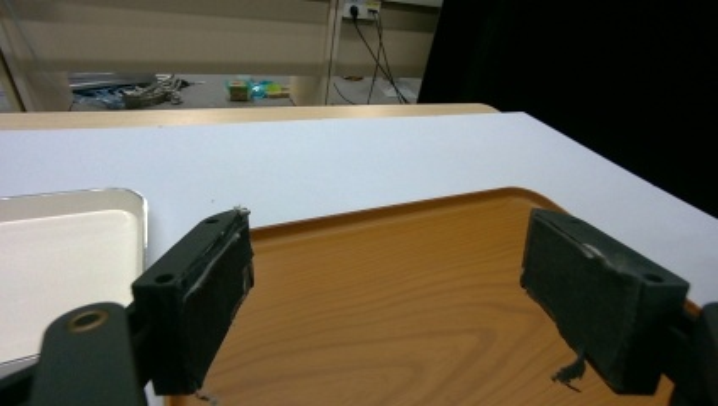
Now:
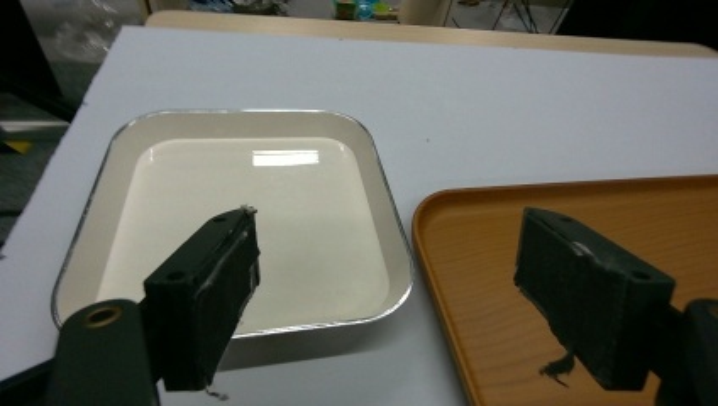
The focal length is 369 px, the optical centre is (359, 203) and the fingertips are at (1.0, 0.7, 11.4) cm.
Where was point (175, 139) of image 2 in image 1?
out of view
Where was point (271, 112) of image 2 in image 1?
[57, 194]
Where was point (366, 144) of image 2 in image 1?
[141, 211]
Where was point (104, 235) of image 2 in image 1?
out of view
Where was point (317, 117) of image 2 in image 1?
[103, 193]
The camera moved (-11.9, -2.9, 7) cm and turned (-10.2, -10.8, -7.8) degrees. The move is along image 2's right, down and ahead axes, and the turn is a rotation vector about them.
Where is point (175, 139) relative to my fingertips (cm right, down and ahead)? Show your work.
Same point in image 1: out of view, so can't triangulate
Estimated depth ≈ 24.9 cm
Right of the camera = (x − centre x) × depth / focal length = (175 − 359) × 24.9 / 369 = -12.4 cm
Down from the camera = (y − centre y) × depth / focal length = (139 − 203) × 24.9 / 369 = -4.3 cm
From the fingertips = (right, down, depth) − fingertips = (-12.4, -4.3, 24.9) − (1.0, 0.7, 11.4) = (-13.4, -5.0, 13.5) cm
Between the fingers? no
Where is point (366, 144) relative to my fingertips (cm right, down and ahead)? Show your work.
Same point in image 1: (141, 211)
Lens distortion: small
Corrected for the turn = (141, 211) rotated by (10.2, 10.8, 7.8) degrees = (228, 124)
Disparity in x = 228 − 366 = -138 px
Pixels from centre = 228 − 359 = -131 px
Depth = (focal length × move right − pixels from centre × move ahead) / disparity = (369 × (-11.9) − (-131) × 7) / (-138) = (-4391.1 − (-917)) / (-138) = -3474.1 / (-138) = 25.2 cm
Right of the camera = (x − centre x) × depth / focal length = (366 − 359) × 25.2 / 369 = 0.5 cm
Down from the camera = (y − centre y) × depth / focal length = (144 − 203) × 25.2 / 369 = -4.0 cm
From the fingertips = (right, down, depth) − fingertips = (0.5, -4.0, 25.2) − (1.0, 0.7, 11.4) = (-0.5, -4.7, 13.8) cm
Between the fingers? no
